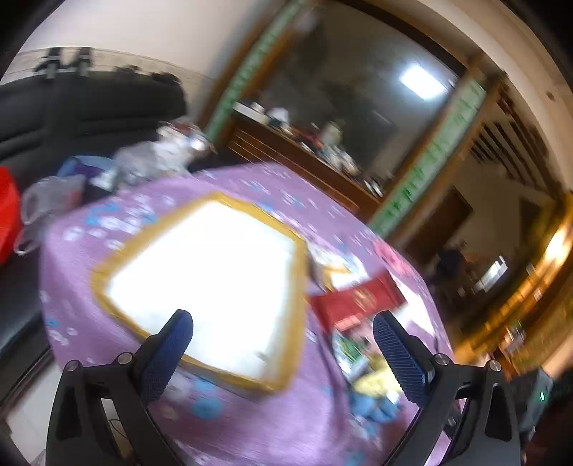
How far are the spot at (138, 270) and the spot at (345, 422) from each other in metres? Just the number. -> 0.245
Distance of the spot at (345, 422) from the lens in metres? Just the number. -> 0.150
Say the depth of the spot at (349, 175). Answer in metres. Just the number. -> 1.469
In three-dimensional space, how far apart are the spot at (174, 306) and the spot at (378, 72) in metres? Just the number. -> 2.101
